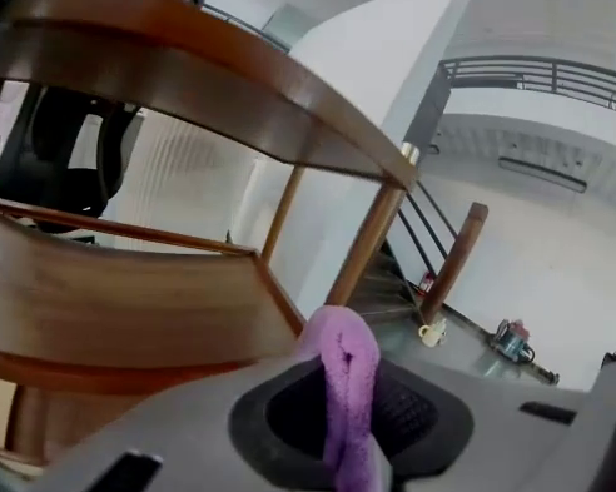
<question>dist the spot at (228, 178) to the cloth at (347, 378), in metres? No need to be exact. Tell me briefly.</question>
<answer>From the spot at (228, 178) to the cloth at (347, 378) it is 0.42 metres.</answer>
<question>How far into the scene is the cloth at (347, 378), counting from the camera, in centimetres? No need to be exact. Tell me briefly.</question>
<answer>The cloth at (347, 378) sits 8 centimetres from the camera.</answer>
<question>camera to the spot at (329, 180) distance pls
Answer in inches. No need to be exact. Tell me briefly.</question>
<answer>The range from the camera to the spot at (329, 180) is 22 inches.</answer>
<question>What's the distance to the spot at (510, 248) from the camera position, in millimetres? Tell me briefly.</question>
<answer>The spot at (510, 248) appears at a camera distance of 1525 millimetres.</answer>
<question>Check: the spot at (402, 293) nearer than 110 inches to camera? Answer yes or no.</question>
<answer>Yes.</answer>
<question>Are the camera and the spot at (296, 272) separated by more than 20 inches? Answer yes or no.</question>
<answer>Yes.</answer>
